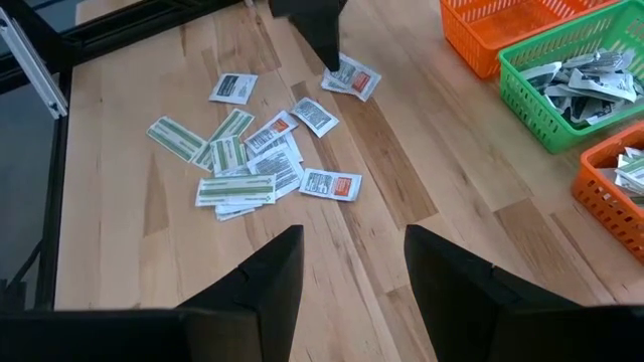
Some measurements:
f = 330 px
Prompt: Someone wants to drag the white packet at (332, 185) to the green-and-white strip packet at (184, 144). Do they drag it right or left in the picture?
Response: left

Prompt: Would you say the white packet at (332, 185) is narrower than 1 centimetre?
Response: no

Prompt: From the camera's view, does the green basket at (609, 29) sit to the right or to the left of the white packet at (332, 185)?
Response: right

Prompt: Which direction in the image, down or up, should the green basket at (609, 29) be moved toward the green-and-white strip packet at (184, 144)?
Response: down

